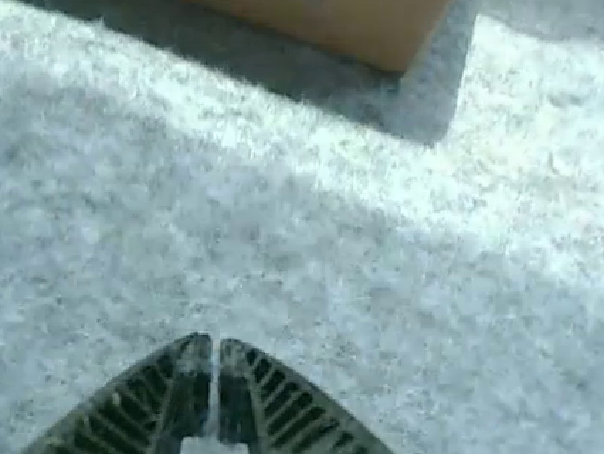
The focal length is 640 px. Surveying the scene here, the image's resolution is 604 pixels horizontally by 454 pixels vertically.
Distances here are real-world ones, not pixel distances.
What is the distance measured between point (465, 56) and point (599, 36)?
5.3 centimetres

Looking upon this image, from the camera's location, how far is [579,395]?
17.6 cm

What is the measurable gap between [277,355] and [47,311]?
59 mm

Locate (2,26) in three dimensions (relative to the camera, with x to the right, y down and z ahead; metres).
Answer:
(-0.090, -0.060, 0.188)

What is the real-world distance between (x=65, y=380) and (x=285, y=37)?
12.4 cm

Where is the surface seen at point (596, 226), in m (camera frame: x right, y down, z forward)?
(0.088, 0.000, 0.200)

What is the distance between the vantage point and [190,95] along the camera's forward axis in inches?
7.52

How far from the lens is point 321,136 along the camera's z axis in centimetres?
19.4

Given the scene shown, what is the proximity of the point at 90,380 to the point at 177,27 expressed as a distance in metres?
0.112

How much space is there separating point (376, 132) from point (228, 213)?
0.054 m

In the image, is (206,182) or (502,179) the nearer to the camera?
(206,182)

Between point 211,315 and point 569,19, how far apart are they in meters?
0.168

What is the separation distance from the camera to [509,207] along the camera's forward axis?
0.644ft

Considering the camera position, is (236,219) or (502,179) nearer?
(236,219)

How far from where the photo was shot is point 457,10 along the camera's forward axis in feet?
0.744

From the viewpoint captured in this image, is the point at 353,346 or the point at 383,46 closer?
the point at 353,346

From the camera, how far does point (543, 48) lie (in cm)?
22.6

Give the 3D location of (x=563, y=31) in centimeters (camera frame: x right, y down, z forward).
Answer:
(9.1, -6.8, 23.2)

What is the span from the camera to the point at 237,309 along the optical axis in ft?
0.546

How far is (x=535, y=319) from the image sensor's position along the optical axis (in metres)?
0.183

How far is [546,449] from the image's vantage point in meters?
0.168
